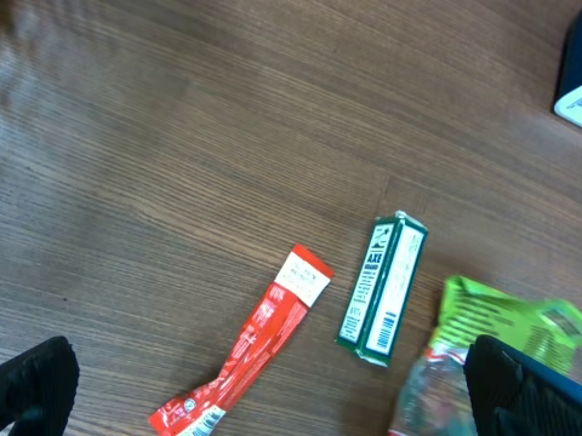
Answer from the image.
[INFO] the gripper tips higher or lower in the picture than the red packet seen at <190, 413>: higher
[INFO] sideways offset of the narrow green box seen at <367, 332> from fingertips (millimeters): right: 61
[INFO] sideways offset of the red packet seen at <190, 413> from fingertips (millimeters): left: 50
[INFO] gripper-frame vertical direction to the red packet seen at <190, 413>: down
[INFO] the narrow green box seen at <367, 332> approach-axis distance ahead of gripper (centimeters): 12.4
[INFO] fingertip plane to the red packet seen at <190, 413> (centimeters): 9.1
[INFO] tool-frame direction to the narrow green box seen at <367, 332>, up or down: down
